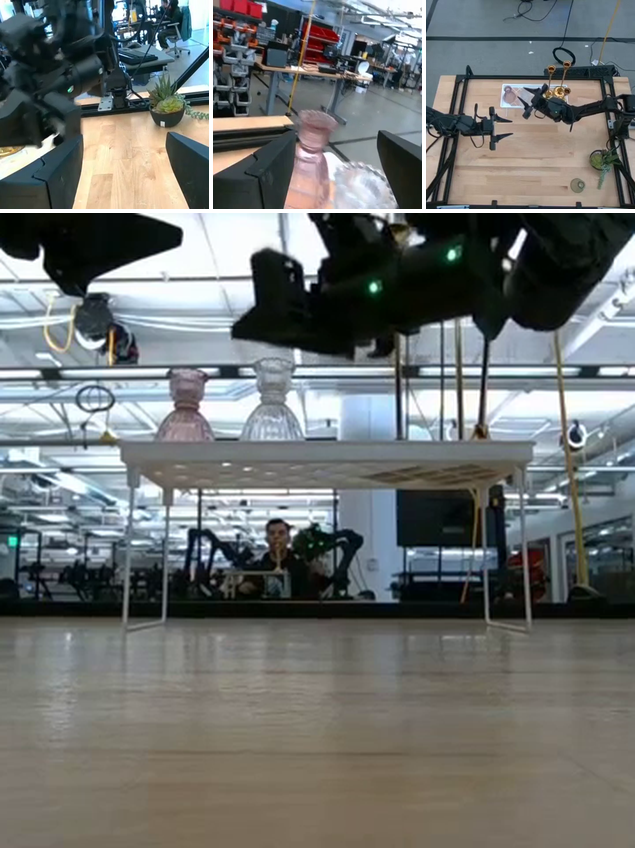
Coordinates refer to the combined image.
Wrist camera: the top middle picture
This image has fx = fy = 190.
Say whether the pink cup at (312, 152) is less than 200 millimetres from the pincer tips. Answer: Yes.
